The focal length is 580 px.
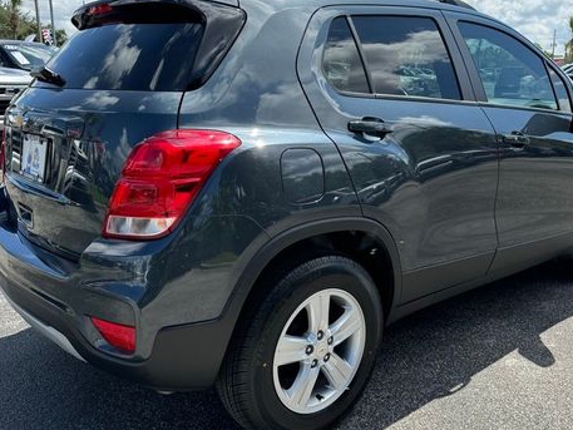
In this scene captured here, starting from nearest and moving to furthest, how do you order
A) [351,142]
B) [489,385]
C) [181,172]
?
[181,172] < [351,142] < [489,385]

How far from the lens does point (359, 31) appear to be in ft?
8.28

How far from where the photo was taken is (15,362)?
3071 millimetres

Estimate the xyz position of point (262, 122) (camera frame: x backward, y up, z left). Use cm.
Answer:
(-210, 34, 9)

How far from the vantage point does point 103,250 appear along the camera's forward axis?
200 cm

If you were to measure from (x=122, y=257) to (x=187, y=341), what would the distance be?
363mm

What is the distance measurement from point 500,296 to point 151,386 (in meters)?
2.65

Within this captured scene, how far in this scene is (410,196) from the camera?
2523 millimetres

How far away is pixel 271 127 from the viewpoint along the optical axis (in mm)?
2106

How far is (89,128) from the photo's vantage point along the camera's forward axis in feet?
6.90

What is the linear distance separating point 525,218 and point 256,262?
1.89 m

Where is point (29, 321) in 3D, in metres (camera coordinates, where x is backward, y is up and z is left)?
(-2.44, -0.43, 1.05)

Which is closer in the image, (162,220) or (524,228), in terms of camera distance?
(162,220)

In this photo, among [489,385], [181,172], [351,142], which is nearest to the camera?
[181,172]

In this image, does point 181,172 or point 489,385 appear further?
point 489,385

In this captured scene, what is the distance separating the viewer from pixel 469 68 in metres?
2.95

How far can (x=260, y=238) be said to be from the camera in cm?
204

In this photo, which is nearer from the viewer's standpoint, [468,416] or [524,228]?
[468,416]

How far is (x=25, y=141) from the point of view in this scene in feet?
8.21

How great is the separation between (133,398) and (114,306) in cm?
95

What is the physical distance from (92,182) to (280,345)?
908mm

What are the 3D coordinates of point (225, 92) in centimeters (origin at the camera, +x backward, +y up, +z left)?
(-207, 44, 22)

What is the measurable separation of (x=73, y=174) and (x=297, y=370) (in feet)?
3.83
